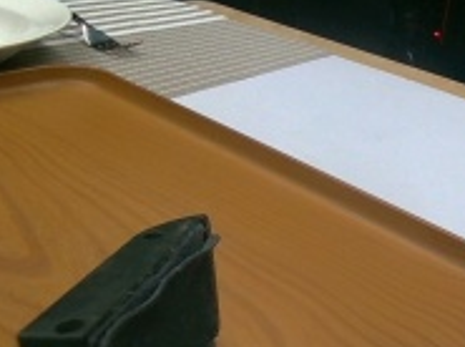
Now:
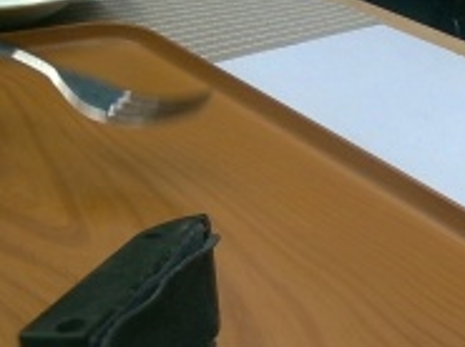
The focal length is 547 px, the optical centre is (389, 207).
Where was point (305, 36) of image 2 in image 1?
[259, 70]
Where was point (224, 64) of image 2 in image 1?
[181, 99]
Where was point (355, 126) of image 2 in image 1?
[311, 150]
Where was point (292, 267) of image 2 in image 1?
[254, 282]
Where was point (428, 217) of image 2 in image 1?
[384, 228]
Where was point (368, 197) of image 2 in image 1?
[325, 214]
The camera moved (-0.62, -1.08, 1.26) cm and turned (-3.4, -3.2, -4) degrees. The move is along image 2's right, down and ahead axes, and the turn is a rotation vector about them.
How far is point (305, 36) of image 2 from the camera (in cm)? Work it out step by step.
Match in image 1: (259, 70)
Lens distortion: small
Corrected for the turn = (259, 70) rotated by (3.4, 3.2, 4) degrees = (300, 29)
Disparity in y = 29 − 36 = -7 px, too small to triangulate
Depth ≈ 47.0 cm
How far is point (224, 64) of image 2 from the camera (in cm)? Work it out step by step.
Match in image 1: (181, 99)
Lens distortion: small
Corrected for the turn = (181, 99) rotated by (3.4, 3.2, 4) degrees = (222, 54)
Disparity in y = 54 − 64 = -10 px
Pixels from centre = 54 − 207 = -153 px
Depth = (focal length × move down − pixels from centre × move ahead) / disparity = (547 × (-1.08) − (-153) × 1.26) / (-10) = (-590.76 − (-192.78)) / (-10) = -397.98 / (-10) = 39.8 cm
